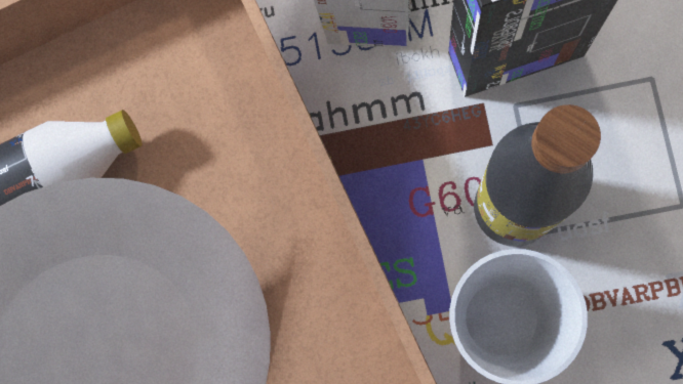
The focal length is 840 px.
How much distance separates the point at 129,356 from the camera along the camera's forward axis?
1.878 ft

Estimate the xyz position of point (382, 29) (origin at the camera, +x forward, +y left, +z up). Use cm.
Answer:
(61.1, -2.9, 11.8)

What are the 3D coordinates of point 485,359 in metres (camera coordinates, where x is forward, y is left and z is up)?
(0.548, -0.095, -0.111)

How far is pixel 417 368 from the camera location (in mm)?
535

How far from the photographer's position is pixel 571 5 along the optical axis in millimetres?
507

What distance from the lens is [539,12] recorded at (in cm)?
50.1

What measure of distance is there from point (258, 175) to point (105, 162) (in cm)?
11.3

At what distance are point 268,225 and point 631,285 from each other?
0.271 meters

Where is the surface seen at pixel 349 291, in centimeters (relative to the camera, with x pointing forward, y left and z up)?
(61.9, -0.6, -7.4)

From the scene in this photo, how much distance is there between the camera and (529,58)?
59.1 centimetres

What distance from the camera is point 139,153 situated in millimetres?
651

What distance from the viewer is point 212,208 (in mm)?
639

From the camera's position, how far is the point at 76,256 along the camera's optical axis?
0.554 metres

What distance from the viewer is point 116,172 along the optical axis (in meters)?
0.651
